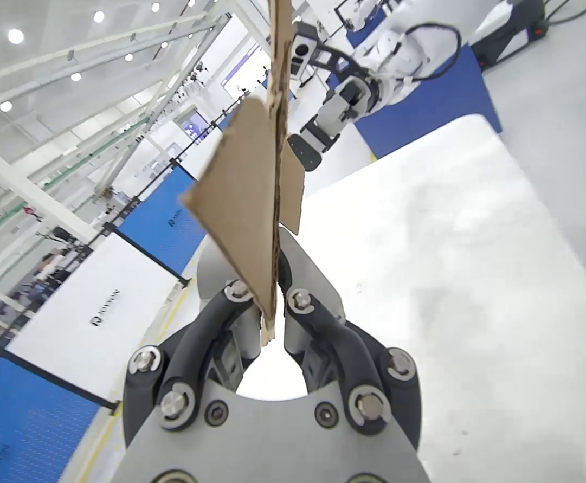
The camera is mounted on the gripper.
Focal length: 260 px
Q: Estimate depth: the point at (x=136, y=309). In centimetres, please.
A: Approximately 241.3 cm
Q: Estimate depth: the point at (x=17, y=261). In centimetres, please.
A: Approximately 457.7 cm
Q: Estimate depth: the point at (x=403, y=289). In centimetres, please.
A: Approximately 42.0 cm
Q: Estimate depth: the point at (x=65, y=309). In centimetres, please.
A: Approximately 199.5 cm
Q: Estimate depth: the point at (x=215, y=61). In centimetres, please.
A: Approximately 652.6 cm
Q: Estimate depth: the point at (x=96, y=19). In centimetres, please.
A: Approximately 397.0 cm
